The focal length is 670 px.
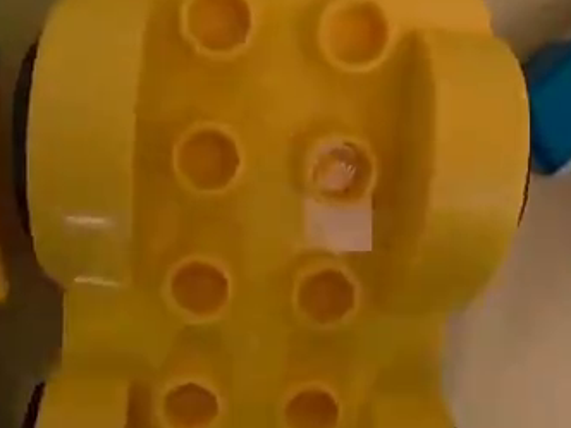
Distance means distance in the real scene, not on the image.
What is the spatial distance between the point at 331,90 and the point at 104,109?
0.084 ft

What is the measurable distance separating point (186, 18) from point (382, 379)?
50 mm

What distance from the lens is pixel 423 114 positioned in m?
0.074

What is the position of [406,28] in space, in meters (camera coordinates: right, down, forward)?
(0.014, -0.021, 0.079)

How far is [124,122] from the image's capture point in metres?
0.069

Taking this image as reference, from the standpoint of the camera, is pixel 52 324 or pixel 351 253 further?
pixel 52 324

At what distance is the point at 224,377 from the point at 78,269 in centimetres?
2.3

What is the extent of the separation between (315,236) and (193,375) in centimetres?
2.2

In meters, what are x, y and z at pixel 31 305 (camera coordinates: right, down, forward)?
(-0.041, 0.015, 0.106)

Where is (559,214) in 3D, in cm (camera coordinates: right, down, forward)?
(4.4, 0.0, 11.2)

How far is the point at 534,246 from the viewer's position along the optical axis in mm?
112

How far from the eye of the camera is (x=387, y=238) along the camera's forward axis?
3.21 inches

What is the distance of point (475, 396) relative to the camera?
116 millimetres

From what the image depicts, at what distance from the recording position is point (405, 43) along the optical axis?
78mm

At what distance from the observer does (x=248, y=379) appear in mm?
84

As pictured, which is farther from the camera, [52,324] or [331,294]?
[52,324]

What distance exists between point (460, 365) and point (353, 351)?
37 millimetres

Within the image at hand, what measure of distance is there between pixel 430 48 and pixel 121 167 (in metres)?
0.036

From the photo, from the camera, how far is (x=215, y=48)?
0.075 m

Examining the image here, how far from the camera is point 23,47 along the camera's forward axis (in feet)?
0.324
